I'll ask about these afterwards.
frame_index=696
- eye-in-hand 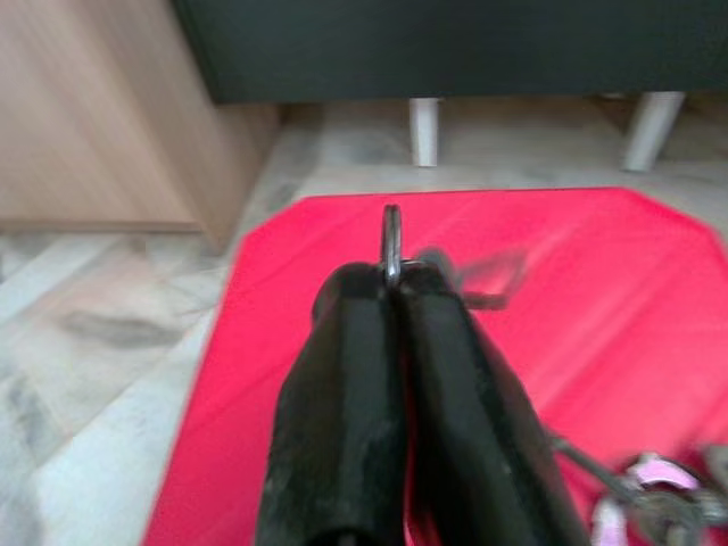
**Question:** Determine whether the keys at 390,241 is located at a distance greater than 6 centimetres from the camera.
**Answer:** yep

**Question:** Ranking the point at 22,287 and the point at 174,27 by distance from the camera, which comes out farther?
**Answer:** the point at 22,287

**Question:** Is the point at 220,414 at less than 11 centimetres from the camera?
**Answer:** nope

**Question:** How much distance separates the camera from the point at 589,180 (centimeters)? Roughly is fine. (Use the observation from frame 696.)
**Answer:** 87 centimetres

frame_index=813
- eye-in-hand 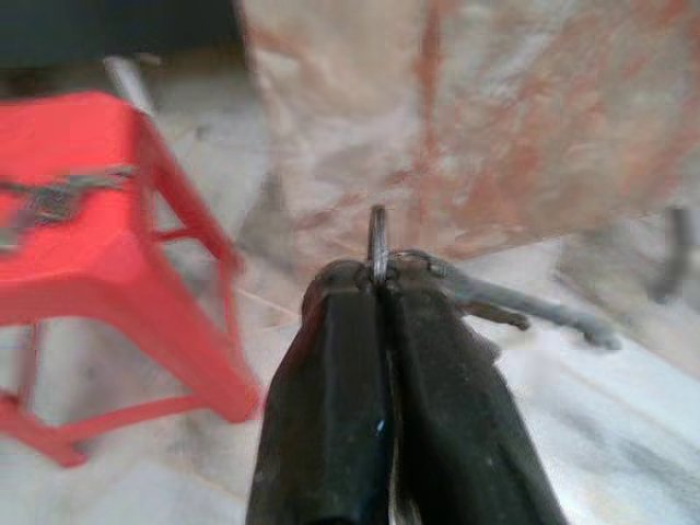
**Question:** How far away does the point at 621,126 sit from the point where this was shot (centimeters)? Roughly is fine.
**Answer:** 48 centimetres

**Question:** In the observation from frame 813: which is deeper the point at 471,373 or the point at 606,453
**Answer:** the point at 606,453

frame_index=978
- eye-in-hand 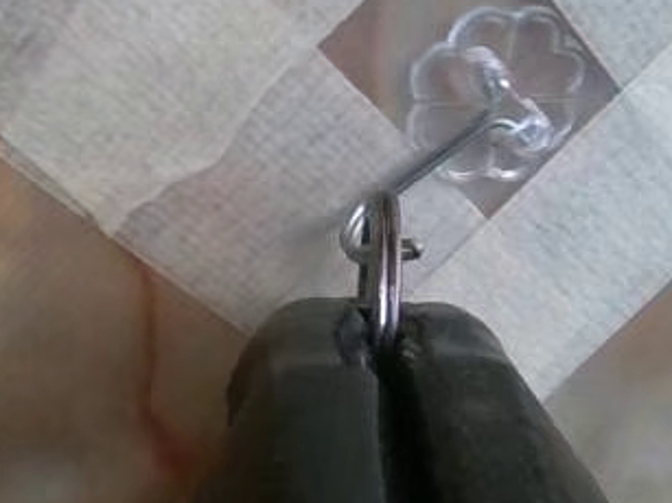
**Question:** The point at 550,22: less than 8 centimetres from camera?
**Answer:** nope

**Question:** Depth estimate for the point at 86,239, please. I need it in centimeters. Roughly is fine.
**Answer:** 10 centimetres

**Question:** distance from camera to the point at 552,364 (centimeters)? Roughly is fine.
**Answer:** 13 centimetres

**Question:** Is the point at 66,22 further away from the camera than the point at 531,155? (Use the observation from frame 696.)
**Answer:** nope

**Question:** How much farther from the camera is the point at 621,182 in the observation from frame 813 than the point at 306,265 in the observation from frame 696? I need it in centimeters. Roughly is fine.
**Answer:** 31 centimetres

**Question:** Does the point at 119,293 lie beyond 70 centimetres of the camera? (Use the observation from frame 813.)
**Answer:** nope

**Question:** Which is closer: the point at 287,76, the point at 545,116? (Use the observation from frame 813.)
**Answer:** the point at 287,76

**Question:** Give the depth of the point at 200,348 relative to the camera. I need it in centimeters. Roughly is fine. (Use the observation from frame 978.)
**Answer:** 11 centimetres

